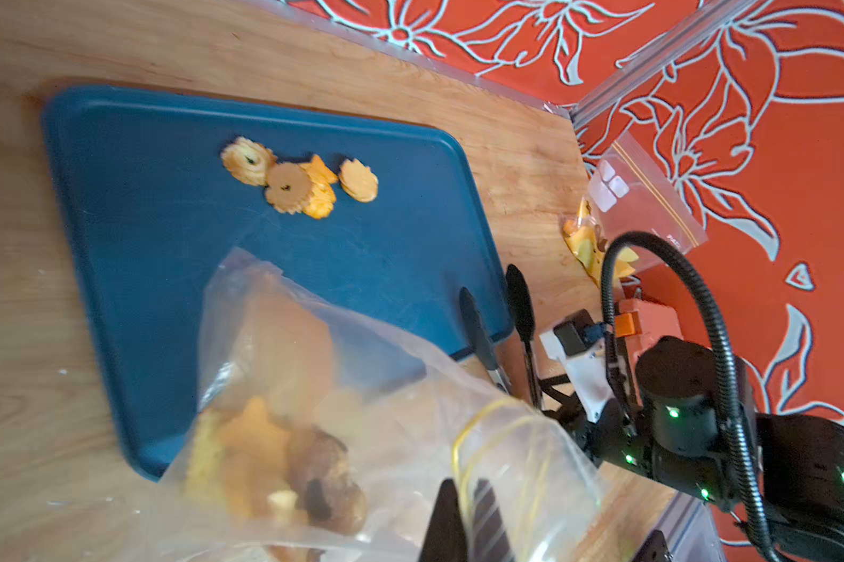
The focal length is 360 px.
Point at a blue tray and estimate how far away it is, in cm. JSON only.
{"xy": [162, 217], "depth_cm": 26.4}
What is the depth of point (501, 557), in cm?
6.9
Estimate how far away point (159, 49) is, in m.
0.294
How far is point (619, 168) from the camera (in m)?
0.520
